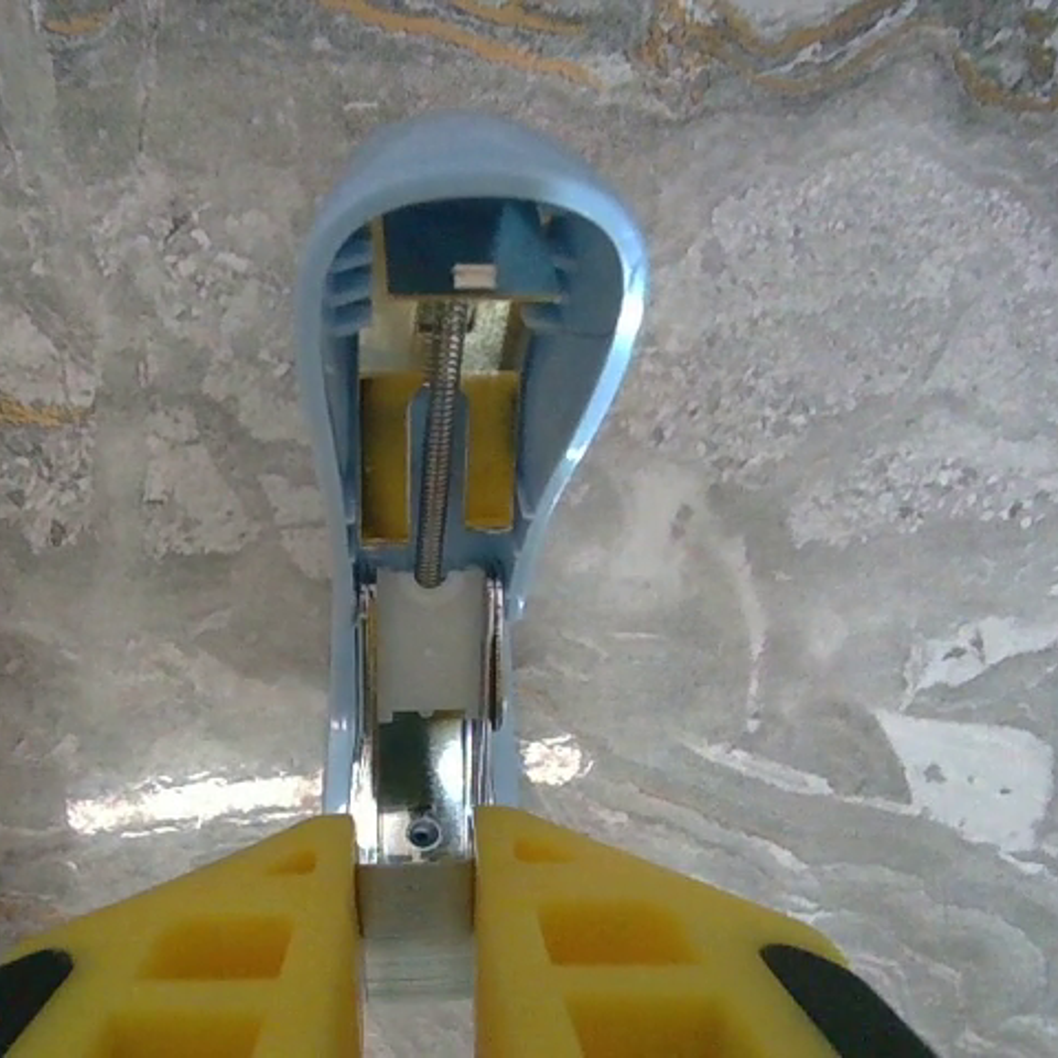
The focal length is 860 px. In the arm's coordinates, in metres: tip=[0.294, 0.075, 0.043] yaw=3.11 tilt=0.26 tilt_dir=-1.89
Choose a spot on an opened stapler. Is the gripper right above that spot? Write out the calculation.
Opened stapler: pixel (470, 287)
Going straight down, the gripper lands at: (416, 855)
Gap right in the picture ≈ 0.004 m
Gap up in the picture ≈ 0.058 m
Picture right, in the arm's axes = (cos(yaw), sin(yaw)) = (cos(3.11), sin(3.11)) = (-1.000, 0.032)
Picture up, in the arm's axes = (-sin(yaw), cos(yaw)) = (-0.032, -1.000)
Move = gap right * picture right + gap up * picture up = 0.004 * (-1.000, 0.032) + 0.058 * (-0.032, -1.000) = (-0.006, -0.058) m
New position = tip + move = (0.294, 0.075) + (-0.006, -0.058) = (0.288, 0.017) m
Distance to move = sqrt((-0.006)^2 + (-0.058)^2) = 0.058 m
Lined up (within 0.02 m)? 0.058 >= 0.02, so no
